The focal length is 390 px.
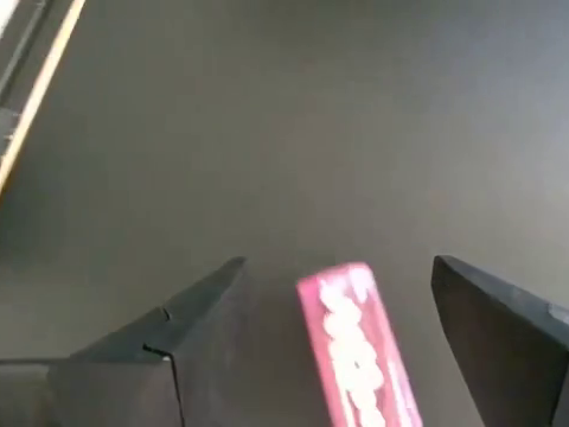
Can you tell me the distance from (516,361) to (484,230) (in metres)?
0.069

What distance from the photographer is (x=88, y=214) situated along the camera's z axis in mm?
132

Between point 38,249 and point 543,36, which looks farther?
point 543,36

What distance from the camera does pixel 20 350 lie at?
4.72 inches

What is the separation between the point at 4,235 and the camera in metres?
0.130

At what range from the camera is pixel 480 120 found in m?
0.144

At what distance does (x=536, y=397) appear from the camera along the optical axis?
66 millimetres

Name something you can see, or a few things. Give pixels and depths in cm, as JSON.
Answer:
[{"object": "pink bottle", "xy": [355, 348], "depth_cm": 10.8}]

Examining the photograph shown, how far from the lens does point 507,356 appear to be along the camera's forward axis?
7.4 centimetres

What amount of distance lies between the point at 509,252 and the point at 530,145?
0.146ft

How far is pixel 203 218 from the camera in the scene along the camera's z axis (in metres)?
0.132

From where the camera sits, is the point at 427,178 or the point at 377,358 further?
the point at 427,178

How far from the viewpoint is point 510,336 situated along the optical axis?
0.073 metres

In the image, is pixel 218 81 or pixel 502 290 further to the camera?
pixel 218 81

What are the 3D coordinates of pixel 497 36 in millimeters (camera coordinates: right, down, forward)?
(90, -75, 156)

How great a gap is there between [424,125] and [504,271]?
0.197 ft

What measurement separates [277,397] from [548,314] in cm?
7.9

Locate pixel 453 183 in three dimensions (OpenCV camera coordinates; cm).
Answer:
(6.2, -1.1, 13.6)
